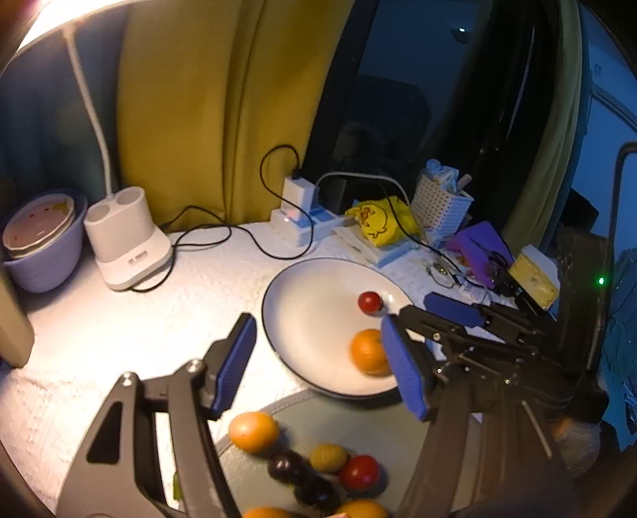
**Question:** How far away does the spot at pixel column 148, row 121 sit from the point where this was shot? No need to be exact.
**Answer:** 20 cm

**Question:** How far away does the spot at pixel column 408, row 84 sit from the point where this was shot? No need to be exact.
**Answer:** 44 cm

**Question:** How far away does the spot at pixel column 327, row 258 sit from the point where this was shot? No need to be exact.
**Answer:** 31 cm

**Question:** How far away does the spot at pixel column 231, row 457 sit from the point where this was shot? No need to be exact.
**Answer:** 13 cm

**Question:** How far away does the spot at pixel column 395, row 310 sit from the point where this was shot? No need to be exact.
**Answer:** 28 cm

